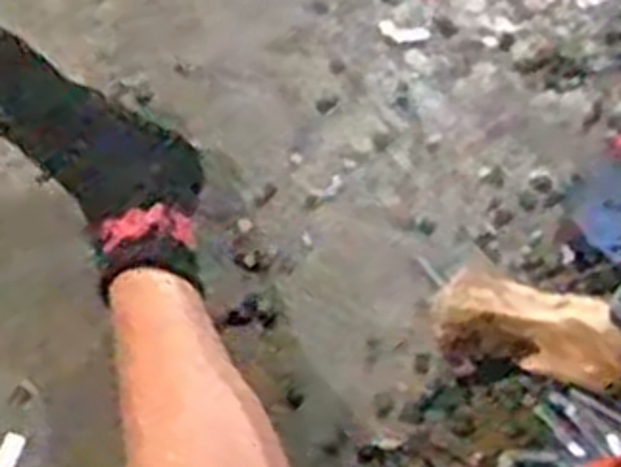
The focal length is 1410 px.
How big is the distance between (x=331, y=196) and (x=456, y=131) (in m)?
0.120

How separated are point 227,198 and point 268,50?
148mm

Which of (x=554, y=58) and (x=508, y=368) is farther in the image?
(x=554, y=58)

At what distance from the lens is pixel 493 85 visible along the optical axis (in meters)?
1.057

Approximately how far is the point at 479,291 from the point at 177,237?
0.196 meters

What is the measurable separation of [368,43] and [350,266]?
0.225 metres

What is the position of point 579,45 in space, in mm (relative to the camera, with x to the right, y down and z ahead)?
(206, -143, 1081)

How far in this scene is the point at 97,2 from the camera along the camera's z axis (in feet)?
3.436

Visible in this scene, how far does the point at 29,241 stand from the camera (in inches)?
37.61

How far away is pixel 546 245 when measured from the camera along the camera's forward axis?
96.3cm

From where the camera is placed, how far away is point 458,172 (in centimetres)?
99.6

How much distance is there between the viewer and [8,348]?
36.40 inches

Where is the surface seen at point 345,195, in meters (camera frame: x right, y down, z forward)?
(0.024, -0.026, 0.968)

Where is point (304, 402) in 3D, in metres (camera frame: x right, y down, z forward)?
(-0.004, 0.109, 0.901)

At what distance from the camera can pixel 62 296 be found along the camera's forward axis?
93.8cm

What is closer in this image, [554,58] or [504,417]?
[504,417]

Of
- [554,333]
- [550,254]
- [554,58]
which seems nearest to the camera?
[554,333]

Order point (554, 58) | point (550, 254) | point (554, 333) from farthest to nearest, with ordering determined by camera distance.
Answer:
point (554, 58)
point (550, 254)
point (554, 333)

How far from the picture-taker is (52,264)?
3.114 feet

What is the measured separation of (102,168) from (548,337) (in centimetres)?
32.2

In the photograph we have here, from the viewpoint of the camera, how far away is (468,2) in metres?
1.122

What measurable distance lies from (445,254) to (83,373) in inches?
9.98

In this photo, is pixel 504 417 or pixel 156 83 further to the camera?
pixel 156 83
